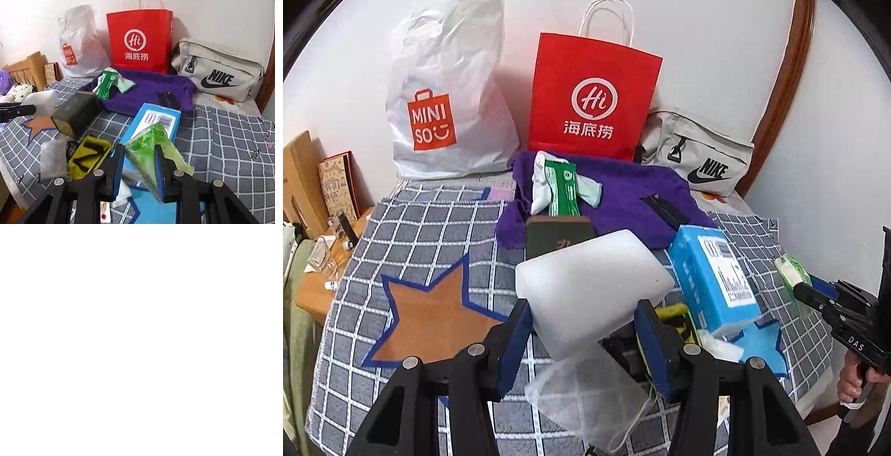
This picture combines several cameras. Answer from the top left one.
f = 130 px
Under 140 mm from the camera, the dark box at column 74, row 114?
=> no
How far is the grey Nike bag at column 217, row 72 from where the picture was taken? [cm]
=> about 36.4 cm
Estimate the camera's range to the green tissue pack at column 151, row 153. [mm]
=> about 112 mm
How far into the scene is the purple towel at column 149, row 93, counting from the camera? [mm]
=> about 429 mm
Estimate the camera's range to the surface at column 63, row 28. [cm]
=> about 39.0 cm
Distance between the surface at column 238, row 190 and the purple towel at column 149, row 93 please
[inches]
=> about 14.9 in
